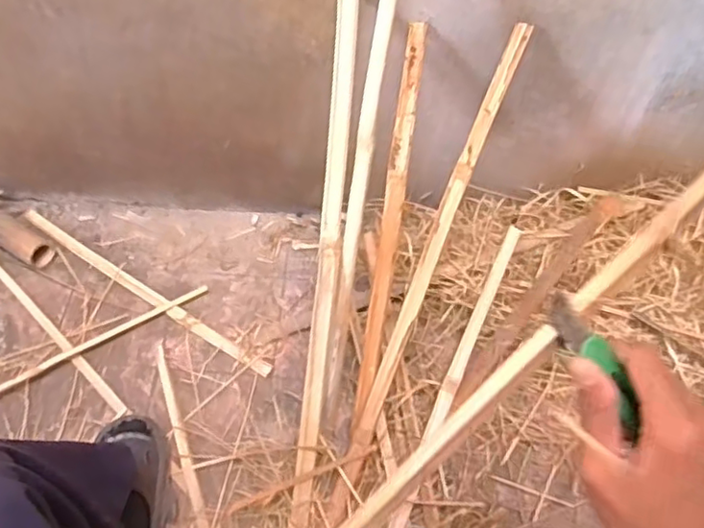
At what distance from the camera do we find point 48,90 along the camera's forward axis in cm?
99.1

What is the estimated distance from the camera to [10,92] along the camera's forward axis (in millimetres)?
993

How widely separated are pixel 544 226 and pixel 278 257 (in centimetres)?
48.5

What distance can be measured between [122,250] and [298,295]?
36.1cm

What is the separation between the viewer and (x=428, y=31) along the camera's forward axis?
2.880 ft

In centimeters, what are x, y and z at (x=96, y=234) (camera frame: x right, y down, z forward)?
(-51.3, -5.9, 120.8)

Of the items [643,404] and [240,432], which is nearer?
[643,404]

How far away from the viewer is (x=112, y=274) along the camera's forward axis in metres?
1.149

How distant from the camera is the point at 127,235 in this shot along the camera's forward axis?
1211 mm

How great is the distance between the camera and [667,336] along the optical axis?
1.025m

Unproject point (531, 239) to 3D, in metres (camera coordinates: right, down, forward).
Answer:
(0.310, -0.044, 1.123)

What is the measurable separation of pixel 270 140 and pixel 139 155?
0.252 metres

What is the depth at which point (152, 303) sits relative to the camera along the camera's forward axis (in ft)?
3.688

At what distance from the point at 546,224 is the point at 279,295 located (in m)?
0.492

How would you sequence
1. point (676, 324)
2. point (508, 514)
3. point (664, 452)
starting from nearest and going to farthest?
point (664, 452)
point (508, 514)
point (676, 324)

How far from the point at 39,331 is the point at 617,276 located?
101.1cm

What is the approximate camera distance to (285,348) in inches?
42.58

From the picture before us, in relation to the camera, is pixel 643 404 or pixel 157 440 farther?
pixel 157 440

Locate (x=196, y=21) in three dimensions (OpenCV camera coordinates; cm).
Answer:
(-22.6, -35.0, 87.2)

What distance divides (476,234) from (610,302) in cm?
23.9

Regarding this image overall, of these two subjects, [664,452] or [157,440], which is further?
[157,440]

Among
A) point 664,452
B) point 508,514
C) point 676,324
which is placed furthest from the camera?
point 676,324

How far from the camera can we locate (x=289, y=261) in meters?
1.191
